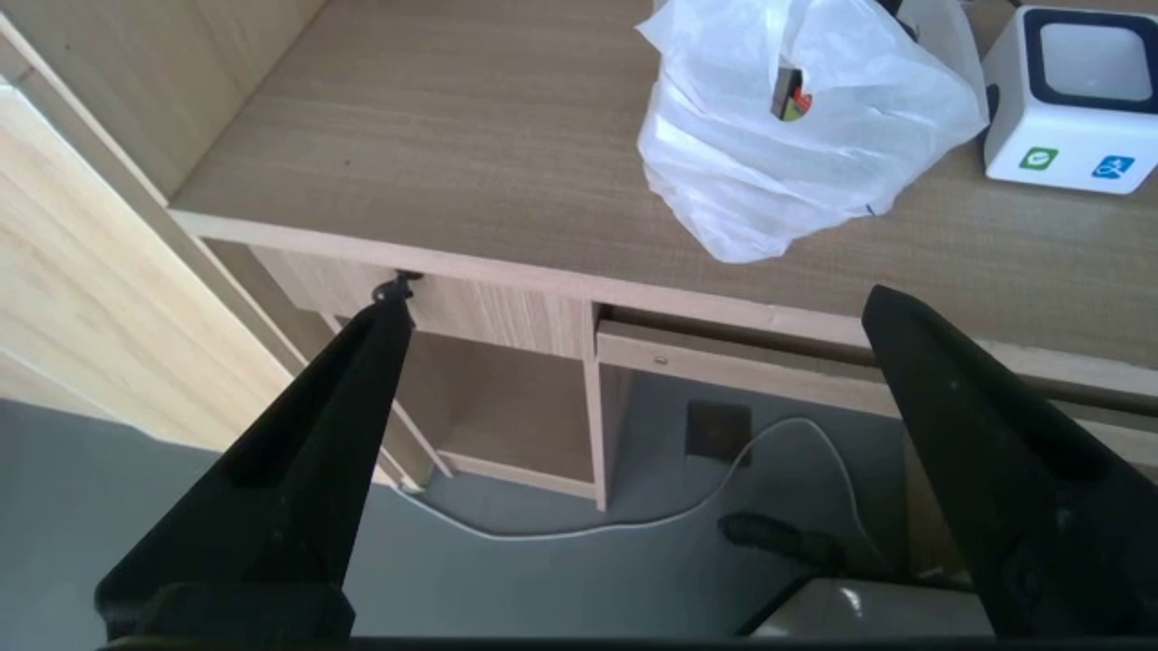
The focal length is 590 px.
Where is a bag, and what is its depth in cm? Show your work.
Pixel: (816, 125)
Edge pixels: (641, 132), (981, 132)
Size in pixels = 981 − 641 = 340 px
Actual size ≈ 19.5 cm
Distance from the camera = focal length × actual size / size in pixels = 590 × 19.5 / 340 = 33.8 cm
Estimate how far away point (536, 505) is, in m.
1.012
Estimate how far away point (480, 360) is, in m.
1.030
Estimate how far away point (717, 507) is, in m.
0.993
